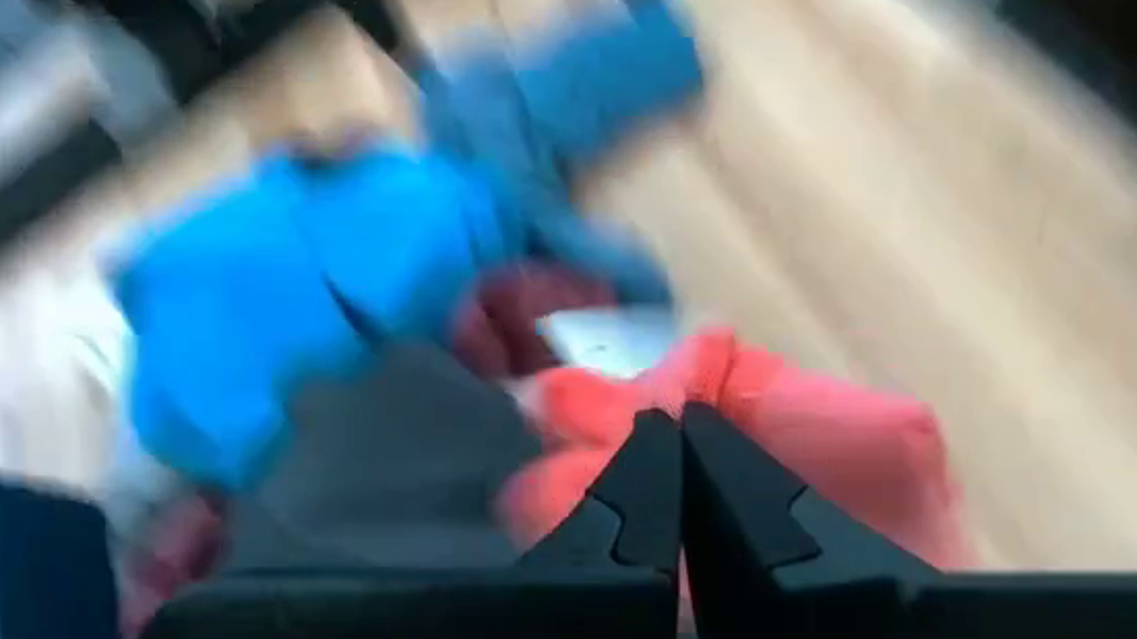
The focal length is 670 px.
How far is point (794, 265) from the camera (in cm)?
30.6
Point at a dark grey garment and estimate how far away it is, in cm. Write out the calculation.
Position in the image: (408, 443)
Edges: (280, 458), (536, 454)
Span in pixels = √((536 - 280)² + (458 - 454)²) = 256 px
Physical span ≈ 9.3 cm
Depth = focal length · physical span / span in pixels = 670 · 9.3 / 256 = 24.3 cm
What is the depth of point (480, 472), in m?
0.230
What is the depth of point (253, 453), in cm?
29.2
